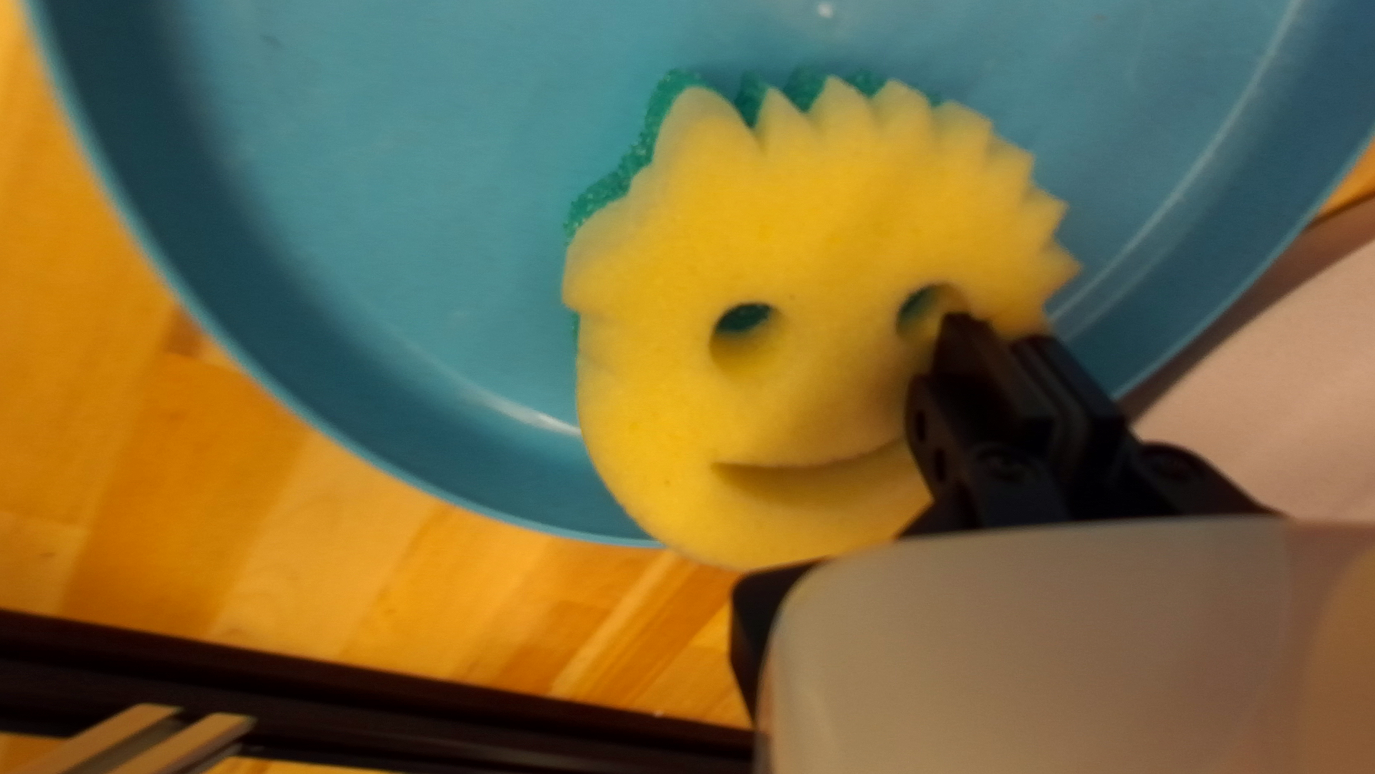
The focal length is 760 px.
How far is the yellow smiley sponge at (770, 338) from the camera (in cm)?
14.1
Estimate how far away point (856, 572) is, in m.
0.076
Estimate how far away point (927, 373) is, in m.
0.153
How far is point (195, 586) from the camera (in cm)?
20.1
